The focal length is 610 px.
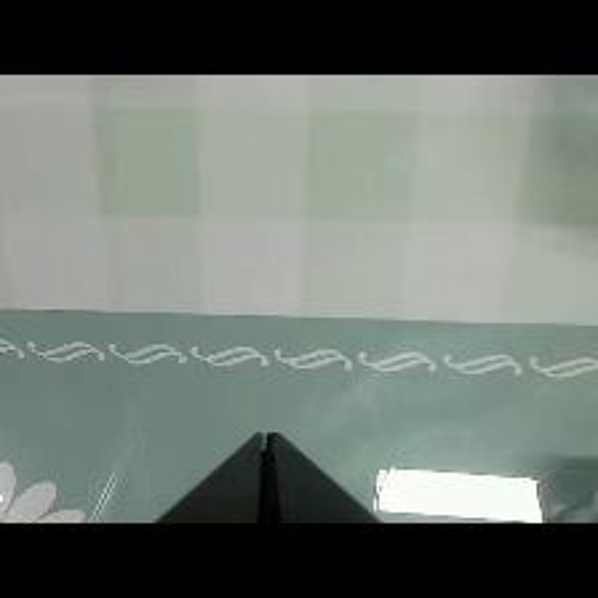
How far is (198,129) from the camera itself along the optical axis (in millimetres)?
235

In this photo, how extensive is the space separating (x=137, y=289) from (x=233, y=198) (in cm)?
5.7

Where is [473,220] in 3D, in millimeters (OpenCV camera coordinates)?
(84, -44, 241)

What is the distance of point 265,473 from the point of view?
0.172 m

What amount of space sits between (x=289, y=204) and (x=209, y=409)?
102 mm

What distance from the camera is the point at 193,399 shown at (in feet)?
0.923

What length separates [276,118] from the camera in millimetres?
232

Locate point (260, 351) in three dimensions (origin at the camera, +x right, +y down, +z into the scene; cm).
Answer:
(0.0, 0.8, 26.9)

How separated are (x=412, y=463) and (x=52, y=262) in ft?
0.610

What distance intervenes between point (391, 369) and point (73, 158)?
15.8 cm

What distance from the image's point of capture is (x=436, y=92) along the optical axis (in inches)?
8.86

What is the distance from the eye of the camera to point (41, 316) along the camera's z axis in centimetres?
26.9

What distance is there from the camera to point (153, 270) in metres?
0.257

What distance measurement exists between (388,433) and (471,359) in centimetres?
5.1

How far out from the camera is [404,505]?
29.7 cm

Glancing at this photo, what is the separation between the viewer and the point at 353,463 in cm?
29.0

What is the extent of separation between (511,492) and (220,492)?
19.7 centimetres

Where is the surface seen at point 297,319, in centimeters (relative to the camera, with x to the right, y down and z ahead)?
(1.6, -0.6, 26.2)
